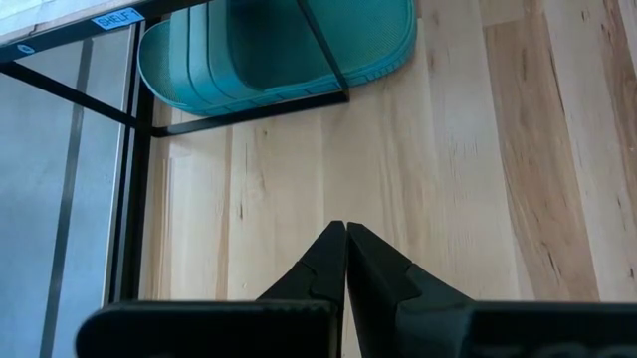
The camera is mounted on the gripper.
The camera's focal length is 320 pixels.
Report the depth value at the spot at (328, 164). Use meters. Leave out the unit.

0.270

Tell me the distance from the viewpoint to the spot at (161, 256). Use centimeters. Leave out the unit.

30.1

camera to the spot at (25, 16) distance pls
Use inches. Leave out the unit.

7.2

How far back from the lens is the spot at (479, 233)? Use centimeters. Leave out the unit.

22.7

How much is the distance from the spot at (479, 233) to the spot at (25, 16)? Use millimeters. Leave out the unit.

314

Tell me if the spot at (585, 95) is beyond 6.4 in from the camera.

yes

